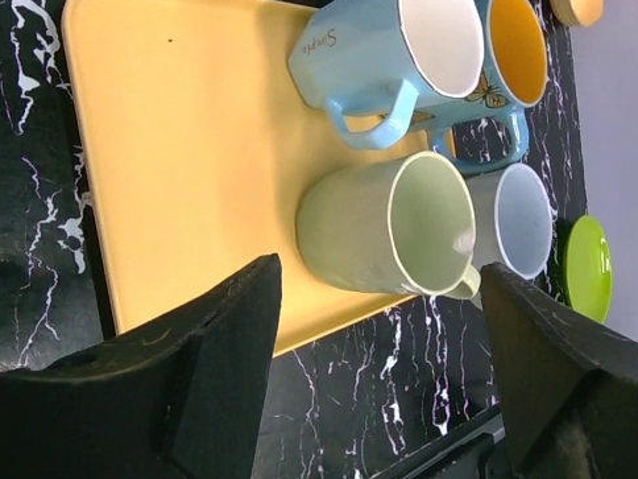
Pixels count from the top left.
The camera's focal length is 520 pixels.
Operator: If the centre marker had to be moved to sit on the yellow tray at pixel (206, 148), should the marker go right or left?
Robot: left
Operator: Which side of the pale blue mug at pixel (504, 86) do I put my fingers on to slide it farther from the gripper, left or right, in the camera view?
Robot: left
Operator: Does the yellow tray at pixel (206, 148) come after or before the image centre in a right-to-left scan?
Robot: after
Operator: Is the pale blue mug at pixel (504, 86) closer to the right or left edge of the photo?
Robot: right
